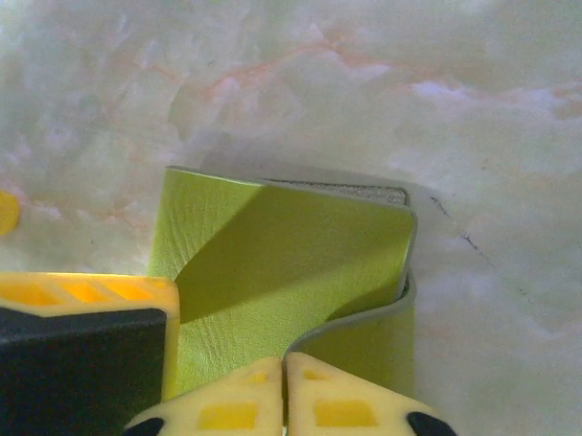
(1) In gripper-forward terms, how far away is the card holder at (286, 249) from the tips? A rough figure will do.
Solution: ~2cm
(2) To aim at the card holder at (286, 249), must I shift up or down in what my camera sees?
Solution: up
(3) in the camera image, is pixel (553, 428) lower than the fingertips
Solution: yes
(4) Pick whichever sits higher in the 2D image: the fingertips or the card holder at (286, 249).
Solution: the card holder at (286, 249)
